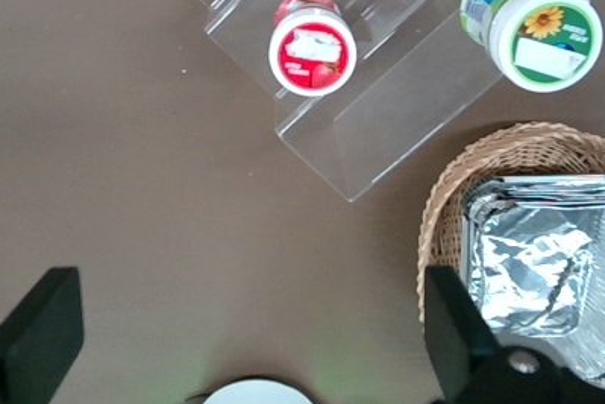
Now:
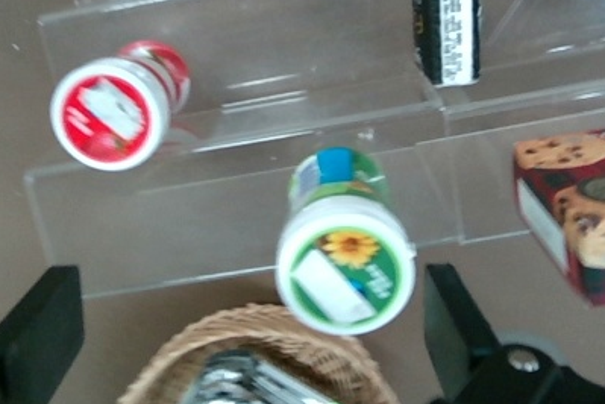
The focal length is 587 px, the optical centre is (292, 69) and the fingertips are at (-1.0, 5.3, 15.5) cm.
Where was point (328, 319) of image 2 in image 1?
[557, 79]
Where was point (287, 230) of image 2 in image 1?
[493, 39]
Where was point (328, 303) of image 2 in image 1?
[550, 68]
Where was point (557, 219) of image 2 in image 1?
out of view
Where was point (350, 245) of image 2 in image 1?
[542, 20]
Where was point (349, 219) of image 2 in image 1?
[531, 4]
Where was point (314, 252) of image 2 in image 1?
[521, 40]
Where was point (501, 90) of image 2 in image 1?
out of view
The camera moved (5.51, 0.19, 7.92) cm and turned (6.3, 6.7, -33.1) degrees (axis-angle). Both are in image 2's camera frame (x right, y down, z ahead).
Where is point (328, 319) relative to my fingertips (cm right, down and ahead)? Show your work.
Same point in image 1: (557, 79)
Lens distortion: small
Corrected for the turn = (557, 79) rotated by (-6.3, -6.7, 33.1) degrees = (422, 261)
Disparity in x = 422 - 328 = 94 px
Pixels from centre = 422 - 292 = 130 px
Depth = (focal length · move right - pixels from centre · move ahead) / disparity = (587 · 5.51 - 130 · 7.92) / 94 = (3234.37 - 1029.6) / 94 = 2204.77 / 94 = 23.5 cm
Right of the camera = (x - centre x) · depth / focal length = (328 - 292) · 23.5 / 587 = 1.4 cm
Down from the camera = (y - centre y) · depth / focal length = (319 - 69) · 23.5 / 587 = 10.0 cm
From the fingertips = (right, down, depth) - fingertips = (1.4, 10.0, 23.5) - (-1.0, 5.3, 15.5) = (2.4, 4.7, 8.0) cm
If I closed now, would that point be between the fingertips? no
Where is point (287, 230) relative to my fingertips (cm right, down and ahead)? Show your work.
Same point in image 1: (493, 39)
Lens distortion: small
Corrected for the turn = (493, 39) rotated by (-6.3, -6.7, 33.1) degrees = (390, 193)
Disparity in x = 390 - 287 = 103 px
Pixels from centre = 390 - 292 = 98 px
Depth = (focal length · move right - pixels from centre · move ahead) / disparity = (587 · 5.51 - 98 · 7.92) / 103 = (3234.37 - 776.16) / 103 = 2458.21 / 103 = 23.9 cm
Right of the camera = (x - centre x) · depth / focal length = (287 - 292) · 23.9 / 587 = -0.2 cm
Down from the camera = (y - centre y) · depth / focal length = (230 - 69) · 23.9 / 587 = 6.6 cm
From the fingertips = (right, down, depth) - fingertips = (-0.2, 6.6, 23.9) - (-1.0, 5.3, 15.5) = (0.8, 1.3, 8.4) cm
If I closed now, would that point be between the fingertips? no
